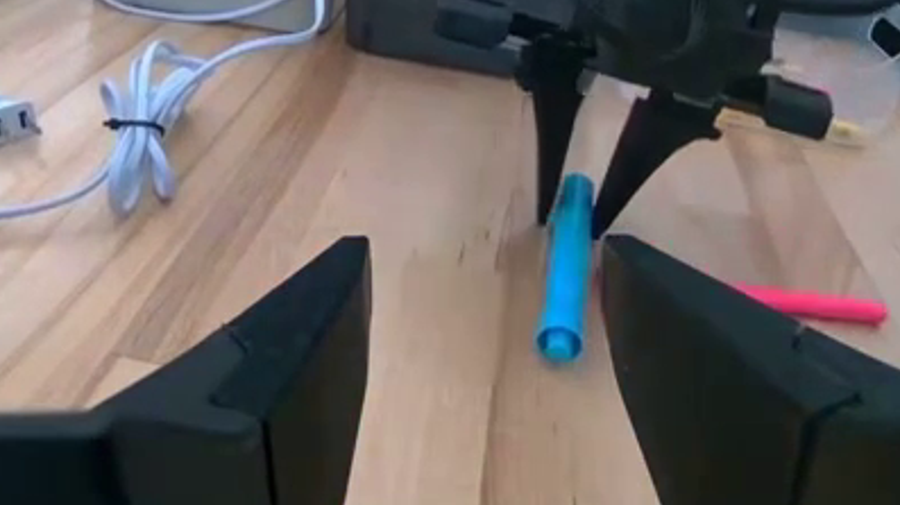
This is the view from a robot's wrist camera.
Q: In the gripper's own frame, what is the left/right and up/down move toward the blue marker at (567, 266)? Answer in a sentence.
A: It's 5.2 cm to the right and 10.4 cm down.
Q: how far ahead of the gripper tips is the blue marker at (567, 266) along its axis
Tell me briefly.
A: 18.9 cm or so.
